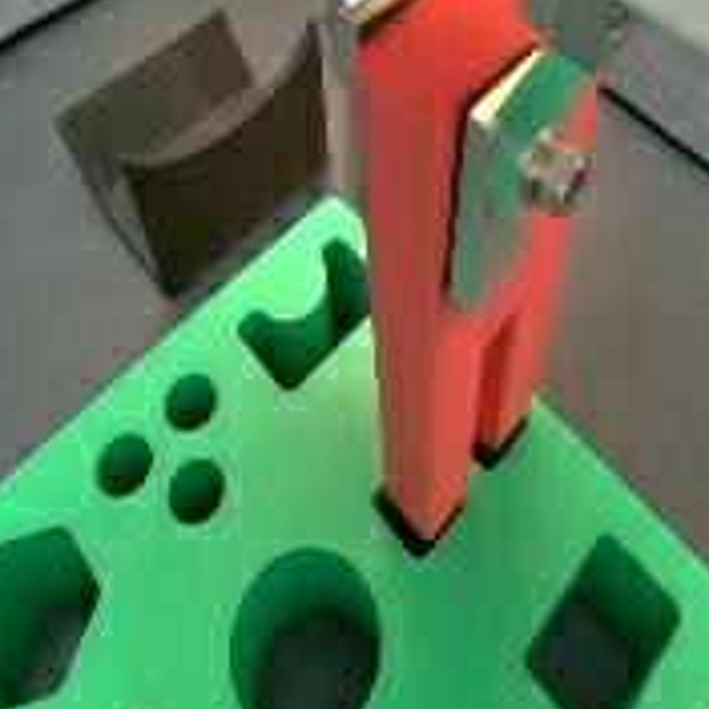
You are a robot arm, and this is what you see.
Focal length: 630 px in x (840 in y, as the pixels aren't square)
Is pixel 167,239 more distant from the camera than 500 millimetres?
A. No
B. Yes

A

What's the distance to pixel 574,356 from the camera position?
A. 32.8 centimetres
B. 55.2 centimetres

A

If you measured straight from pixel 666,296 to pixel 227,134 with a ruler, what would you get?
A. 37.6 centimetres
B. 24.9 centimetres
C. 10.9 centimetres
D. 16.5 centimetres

B

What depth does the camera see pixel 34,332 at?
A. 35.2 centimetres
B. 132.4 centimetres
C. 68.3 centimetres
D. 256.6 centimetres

A

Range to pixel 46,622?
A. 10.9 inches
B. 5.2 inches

A

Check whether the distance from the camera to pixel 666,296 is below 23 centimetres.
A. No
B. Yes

A

